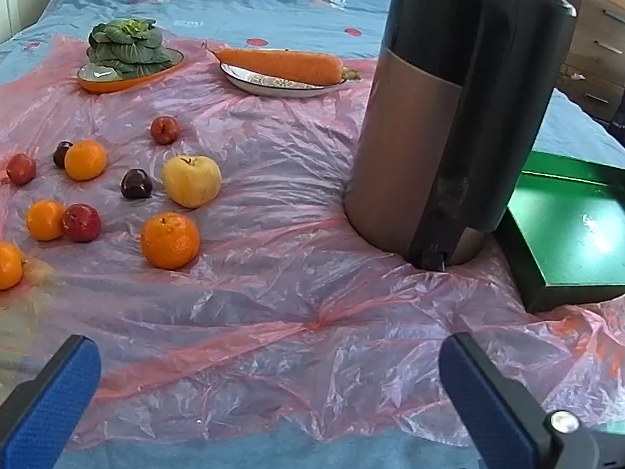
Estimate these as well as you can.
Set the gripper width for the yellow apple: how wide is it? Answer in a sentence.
The span of the yellow apple from edge to edge is 0.053 m.
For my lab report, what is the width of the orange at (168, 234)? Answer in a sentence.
From the image, the width of the orange at (168, 234) is estimated at 0.046 m.
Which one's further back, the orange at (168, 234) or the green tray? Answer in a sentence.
Between the green tray and the orange at (168, 234), the one that lies farther from the camera is the green tray.
